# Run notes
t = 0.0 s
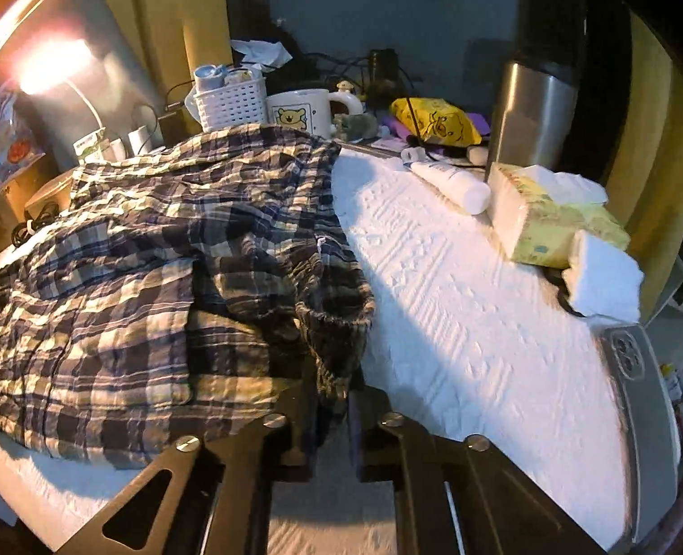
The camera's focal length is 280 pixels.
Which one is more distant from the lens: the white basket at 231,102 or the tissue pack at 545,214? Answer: the white basket
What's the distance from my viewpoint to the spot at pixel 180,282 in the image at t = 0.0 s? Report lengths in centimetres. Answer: 14.7 centimetres, roughly.
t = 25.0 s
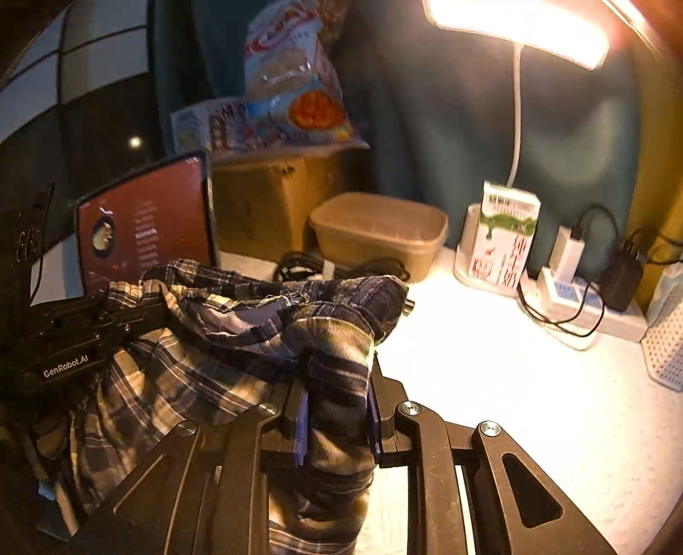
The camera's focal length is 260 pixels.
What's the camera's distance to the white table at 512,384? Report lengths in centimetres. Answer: 17.6 centimetres.
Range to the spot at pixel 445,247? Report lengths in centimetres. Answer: 35.0 centimetres or so.
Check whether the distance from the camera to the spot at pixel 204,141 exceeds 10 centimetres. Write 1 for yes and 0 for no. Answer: 1
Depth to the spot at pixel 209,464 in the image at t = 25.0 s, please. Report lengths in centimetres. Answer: I'd estimate 6.1 centimetres.
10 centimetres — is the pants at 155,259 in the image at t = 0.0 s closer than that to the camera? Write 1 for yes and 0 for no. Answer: 0
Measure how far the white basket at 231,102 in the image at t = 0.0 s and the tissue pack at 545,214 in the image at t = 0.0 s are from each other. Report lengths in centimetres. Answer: Looks like 38.7 centimetres.
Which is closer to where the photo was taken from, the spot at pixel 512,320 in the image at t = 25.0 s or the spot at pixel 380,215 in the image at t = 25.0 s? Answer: The nearer one is the spot at pixel 512,320 in the image at t = 25.0 s.
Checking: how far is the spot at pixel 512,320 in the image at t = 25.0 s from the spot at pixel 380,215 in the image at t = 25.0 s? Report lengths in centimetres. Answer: I get 19.5 centimetres.
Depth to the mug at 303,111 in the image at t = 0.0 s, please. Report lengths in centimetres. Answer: Approximately 33.8 centimetres.
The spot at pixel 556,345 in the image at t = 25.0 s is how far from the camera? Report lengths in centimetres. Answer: The depth is 19.7 centimetres.
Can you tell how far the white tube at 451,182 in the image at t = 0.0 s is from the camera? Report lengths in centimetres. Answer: That's 22.8 centimetres.
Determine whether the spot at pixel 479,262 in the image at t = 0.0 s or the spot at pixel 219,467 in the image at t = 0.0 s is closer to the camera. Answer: That's the spot at pixel 219,467 in the image at t = 0.0 s.
